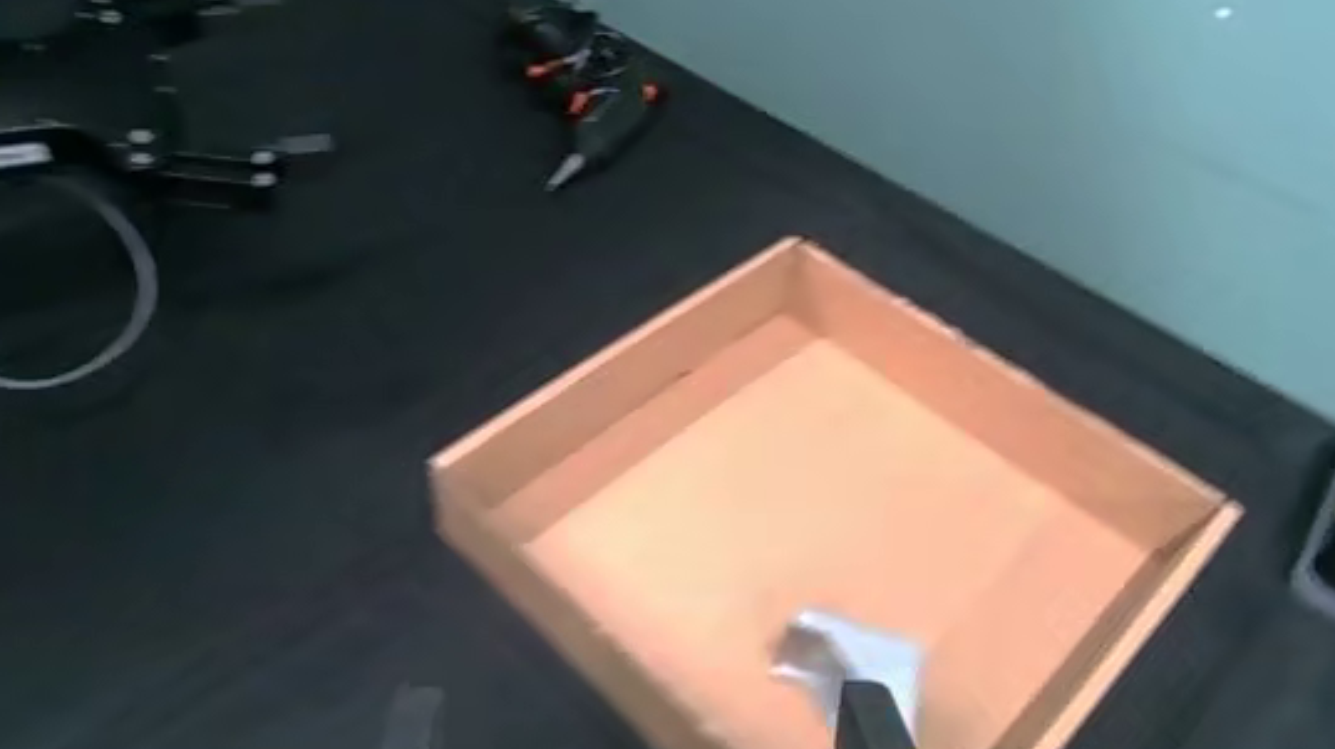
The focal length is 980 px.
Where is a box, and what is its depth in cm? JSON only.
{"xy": [792, 445], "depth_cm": 40.0}
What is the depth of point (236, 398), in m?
0.408
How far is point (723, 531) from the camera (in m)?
0.369
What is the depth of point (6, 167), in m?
0.344
